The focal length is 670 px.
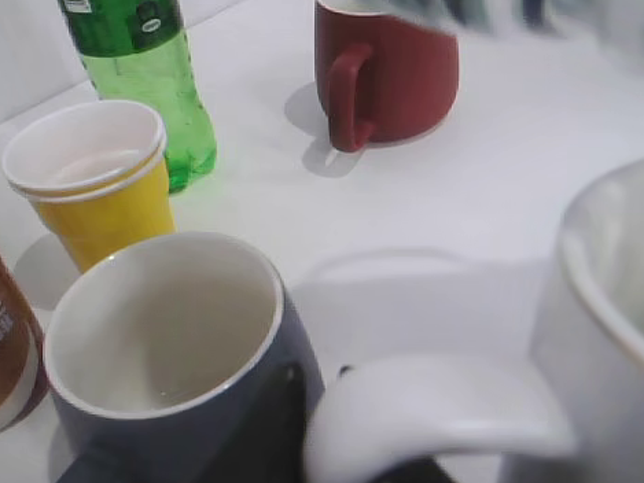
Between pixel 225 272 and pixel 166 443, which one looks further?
pixel 225 272

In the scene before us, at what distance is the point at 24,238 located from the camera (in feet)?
1.284

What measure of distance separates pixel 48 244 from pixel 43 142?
8.3cm

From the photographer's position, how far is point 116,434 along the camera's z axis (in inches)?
7.48

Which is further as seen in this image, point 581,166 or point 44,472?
point 581,166

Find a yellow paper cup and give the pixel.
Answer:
[99, 180]

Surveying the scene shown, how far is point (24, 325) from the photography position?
0.924 feet

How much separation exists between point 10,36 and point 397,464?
502 mm

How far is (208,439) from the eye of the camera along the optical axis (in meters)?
0.194

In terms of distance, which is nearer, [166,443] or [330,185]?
[166,443]

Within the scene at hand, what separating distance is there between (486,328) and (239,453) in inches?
9.19

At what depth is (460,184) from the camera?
38.6 cm

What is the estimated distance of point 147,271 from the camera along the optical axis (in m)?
0.248

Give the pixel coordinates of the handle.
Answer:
(441,408)

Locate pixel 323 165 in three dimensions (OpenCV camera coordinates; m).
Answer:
(0.001, -0.047, 0.416)

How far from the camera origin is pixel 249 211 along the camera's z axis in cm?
38.9

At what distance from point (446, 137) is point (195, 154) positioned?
15.6 cm

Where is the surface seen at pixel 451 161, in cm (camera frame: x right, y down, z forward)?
(7.7, -4.8, 40.4)

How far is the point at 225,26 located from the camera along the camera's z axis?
59.5 cm
